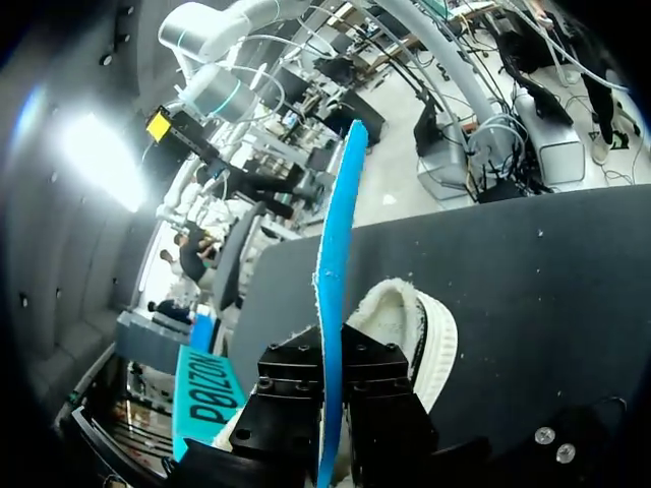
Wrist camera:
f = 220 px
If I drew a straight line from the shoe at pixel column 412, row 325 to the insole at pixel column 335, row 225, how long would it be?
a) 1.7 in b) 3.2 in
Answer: b)
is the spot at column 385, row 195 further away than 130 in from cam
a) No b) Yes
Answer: a)
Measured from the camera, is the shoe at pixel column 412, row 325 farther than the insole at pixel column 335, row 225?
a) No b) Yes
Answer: b)
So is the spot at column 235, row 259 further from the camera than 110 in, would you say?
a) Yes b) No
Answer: b)
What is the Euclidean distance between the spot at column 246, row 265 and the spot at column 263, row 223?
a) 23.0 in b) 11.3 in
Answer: b)
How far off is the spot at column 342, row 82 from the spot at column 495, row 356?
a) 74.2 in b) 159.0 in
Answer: b)
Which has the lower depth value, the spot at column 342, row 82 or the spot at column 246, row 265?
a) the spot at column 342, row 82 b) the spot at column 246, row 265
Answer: b)
